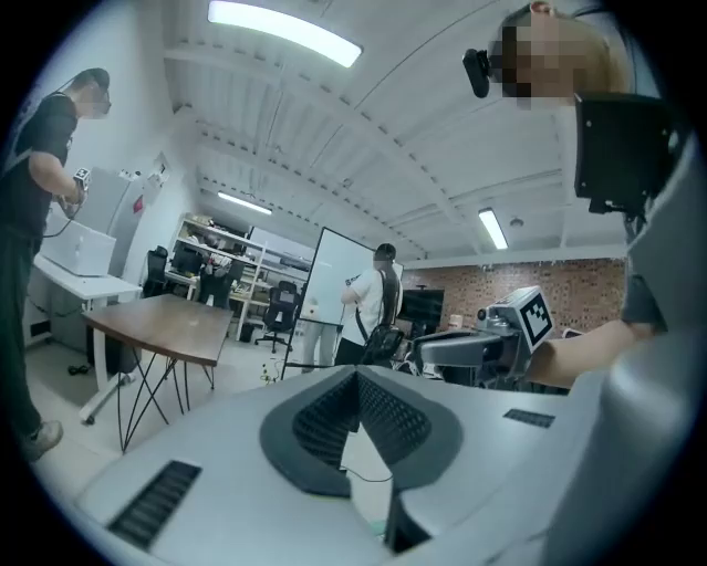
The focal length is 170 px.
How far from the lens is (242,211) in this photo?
13.051 ft

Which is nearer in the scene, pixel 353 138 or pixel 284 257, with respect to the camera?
pixel 353 138

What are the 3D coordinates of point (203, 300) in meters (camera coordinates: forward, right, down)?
(2.139, -2.391, 0.291)

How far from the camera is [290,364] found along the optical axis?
1.51 m

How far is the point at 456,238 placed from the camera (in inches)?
144.22

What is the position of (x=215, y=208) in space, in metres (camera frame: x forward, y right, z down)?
(3.588, -3.812, -2.025)

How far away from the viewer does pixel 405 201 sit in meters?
2.93

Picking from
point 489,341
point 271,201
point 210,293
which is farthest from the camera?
point 271,201

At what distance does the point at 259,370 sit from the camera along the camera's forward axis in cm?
192.4

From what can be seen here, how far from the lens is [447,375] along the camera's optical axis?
7.71 inches

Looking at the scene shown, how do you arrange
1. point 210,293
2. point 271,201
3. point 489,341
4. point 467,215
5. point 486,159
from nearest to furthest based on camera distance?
point 489,341 → point 486,159 → point 210,293 → point 467,215 → point 271,201

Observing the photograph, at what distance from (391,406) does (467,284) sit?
454.4 centimetres

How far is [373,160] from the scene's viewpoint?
2.14 m

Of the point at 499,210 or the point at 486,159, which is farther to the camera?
the point at 499,210

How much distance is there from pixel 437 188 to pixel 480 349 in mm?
2887

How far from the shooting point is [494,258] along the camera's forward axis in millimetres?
3258

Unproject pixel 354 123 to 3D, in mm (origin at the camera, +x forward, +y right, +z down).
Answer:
(1405, 7, -1763)

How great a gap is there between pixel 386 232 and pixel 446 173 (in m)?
2.15

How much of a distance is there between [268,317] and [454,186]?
3.82 metres

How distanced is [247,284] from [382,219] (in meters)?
3.66

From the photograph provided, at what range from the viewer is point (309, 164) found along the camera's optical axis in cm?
241.3

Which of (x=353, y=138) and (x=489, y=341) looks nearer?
(x=489, y=341)

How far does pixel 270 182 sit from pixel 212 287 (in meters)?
2.48
